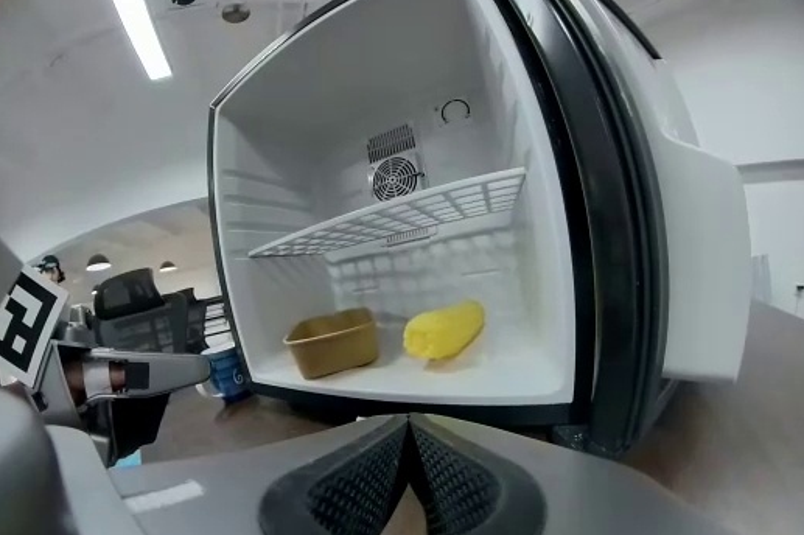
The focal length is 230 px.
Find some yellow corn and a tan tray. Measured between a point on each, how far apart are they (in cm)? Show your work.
Yellow corn: at (443, 328), depth ≈ 22.8 cm
Tan tray: at (335, 342), depth ≈ 25.2 cm
Gap in the image plane ≈ 11.8 cm
Depth gap = 25.2 - 22.8 = 2.4 cm
Total distance = √(gap in the image plane² + depth gap²) = √(11.8² + 2.4²) = 12.0 cm
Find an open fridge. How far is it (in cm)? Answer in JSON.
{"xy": [534, 173], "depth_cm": 15.2}
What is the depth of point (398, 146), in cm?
37.4
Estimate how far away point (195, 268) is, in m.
2.863
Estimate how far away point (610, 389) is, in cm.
11.0
